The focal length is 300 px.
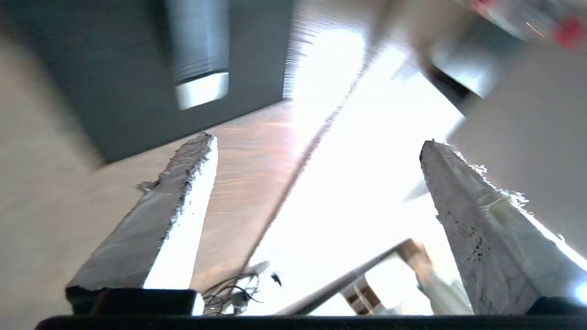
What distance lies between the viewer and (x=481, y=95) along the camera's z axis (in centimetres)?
56.1

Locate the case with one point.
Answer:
[115,68]

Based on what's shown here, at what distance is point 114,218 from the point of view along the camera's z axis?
1.481 ft

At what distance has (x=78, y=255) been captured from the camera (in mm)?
464

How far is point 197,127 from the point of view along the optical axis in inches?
9.07
